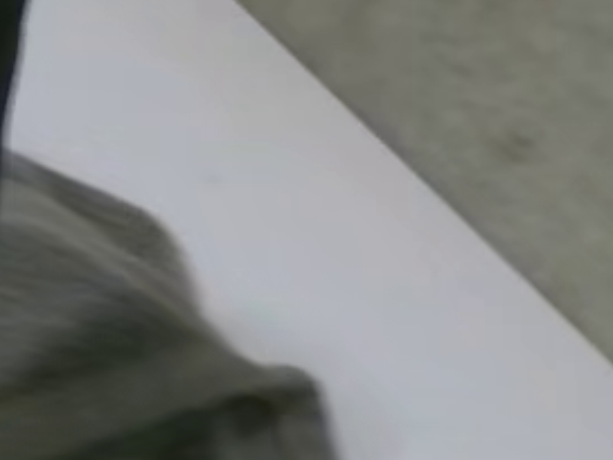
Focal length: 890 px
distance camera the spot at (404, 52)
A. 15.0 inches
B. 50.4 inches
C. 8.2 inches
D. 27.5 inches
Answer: D
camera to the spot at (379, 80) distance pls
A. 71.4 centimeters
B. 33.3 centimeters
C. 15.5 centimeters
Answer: A
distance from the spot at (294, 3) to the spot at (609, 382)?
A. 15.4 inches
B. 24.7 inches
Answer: A
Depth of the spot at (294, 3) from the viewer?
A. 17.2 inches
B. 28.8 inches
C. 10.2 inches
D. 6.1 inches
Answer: B
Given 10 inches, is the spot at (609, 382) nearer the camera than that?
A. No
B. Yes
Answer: A
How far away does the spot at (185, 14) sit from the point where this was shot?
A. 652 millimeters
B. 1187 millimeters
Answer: A
